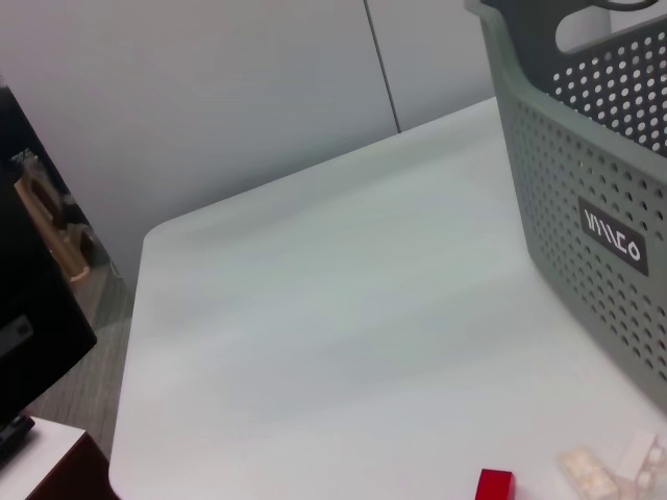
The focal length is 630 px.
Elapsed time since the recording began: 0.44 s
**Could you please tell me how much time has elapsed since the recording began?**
The elapsed time is 0.44 s.

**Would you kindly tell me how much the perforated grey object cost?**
Sorry, I can't tell its price.

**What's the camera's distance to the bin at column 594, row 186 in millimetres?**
Roughly 302 mm from the viewpoint.

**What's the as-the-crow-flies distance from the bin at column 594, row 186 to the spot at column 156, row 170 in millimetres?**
The distance is about 580 mm.

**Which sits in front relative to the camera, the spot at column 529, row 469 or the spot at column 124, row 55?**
Closer: the spot at column 529, row 469

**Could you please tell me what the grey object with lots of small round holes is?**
It is a plastic basket.

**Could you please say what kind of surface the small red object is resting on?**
A smooth white tabletop.

